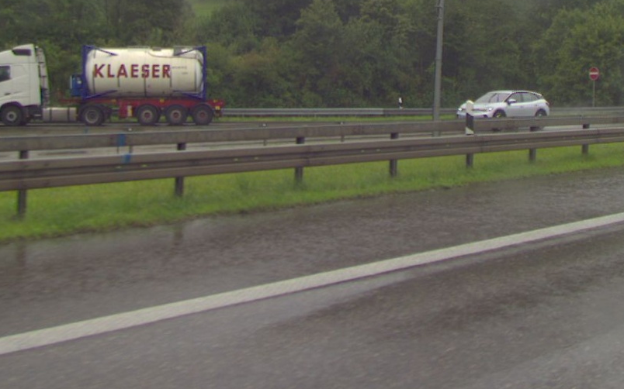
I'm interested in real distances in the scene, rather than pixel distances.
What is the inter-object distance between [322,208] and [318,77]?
68456 millimetres

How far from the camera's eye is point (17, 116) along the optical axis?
3661cm

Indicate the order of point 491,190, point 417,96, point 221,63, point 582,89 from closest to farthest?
1. point 491,190
2. point 582,89
3. point 221,63
4. point 417,96

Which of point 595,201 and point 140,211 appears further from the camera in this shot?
point 595,201

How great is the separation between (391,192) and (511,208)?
190 centimetres

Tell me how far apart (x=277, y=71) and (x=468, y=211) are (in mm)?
65990

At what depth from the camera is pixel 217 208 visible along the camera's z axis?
9.12 meters

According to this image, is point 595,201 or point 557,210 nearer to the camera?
point 557,210

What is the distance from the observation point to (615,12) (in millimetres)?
57579

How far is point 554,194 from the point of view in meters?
11.0

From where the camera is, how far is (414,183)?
38.0 feet

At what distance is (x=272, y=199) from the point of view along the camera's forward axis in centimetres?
965

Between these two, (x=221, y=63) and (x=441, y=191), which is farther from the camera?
(x=221, y=63)

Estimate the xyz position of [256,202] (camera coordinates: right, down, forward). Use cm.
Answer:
(-68, 9, 950)

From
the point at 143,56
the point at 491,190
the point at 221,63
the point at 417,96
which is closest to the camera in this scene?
the point at 491,190

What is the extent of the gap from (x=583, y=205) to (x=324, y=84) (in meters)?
67.6

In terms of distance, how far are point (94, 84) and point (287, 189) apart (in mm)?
29054

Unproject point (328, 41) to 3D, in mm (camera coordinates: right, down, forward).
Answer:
(1733, -14933, 76904)

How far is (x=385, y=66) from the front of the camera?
78.3m

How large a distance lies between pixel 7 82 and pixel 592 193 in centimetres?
3170

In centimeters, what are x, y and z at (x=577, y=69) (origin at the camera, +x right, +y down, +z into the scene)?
(1888, -863, 5495)

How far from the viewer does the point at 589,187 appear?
11813 mm

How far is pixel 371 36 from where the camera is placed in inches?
3098
